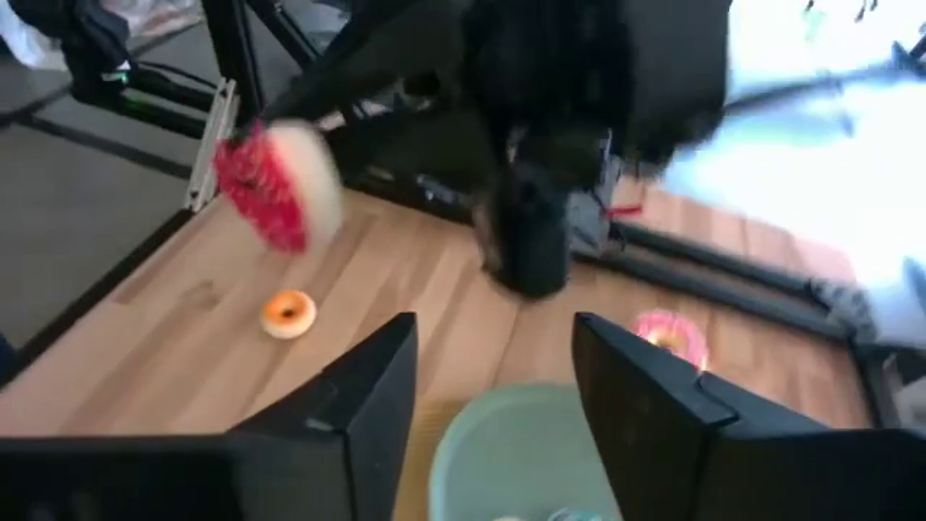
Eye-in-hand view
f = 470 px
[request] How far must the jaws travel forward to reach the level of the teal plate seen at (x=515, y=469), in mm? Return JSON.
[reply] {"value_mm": 198}
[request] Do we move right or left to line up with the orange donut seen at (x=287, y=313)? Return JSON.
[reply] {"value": "left"}
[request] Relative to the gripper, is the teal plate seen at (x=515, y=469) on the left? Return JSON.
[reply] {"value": false}
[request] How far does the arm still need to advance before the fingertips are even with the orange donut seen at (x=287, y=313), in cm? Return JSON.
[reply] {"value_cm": 29.8}
